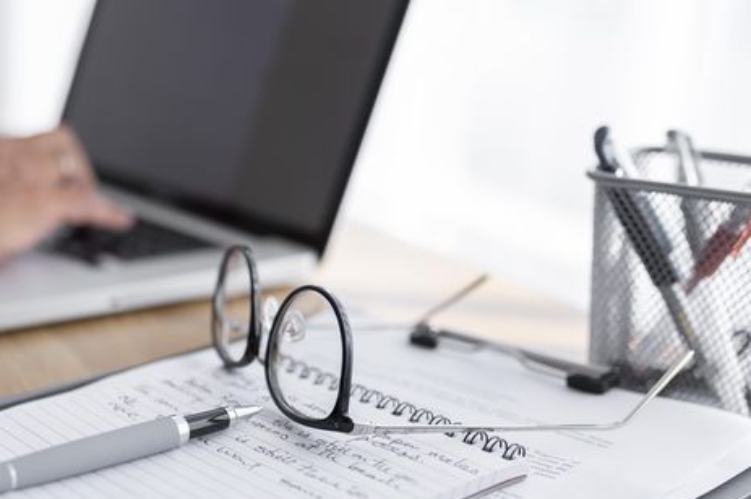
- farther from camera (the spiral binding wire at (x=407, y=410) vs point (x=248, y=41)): Point (x=248, y=41).
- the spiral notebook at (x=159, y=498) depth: 0.557 m.
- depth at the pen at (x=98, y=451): 0.573 m.
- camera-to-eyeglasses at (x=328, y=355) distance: 0.687 m.
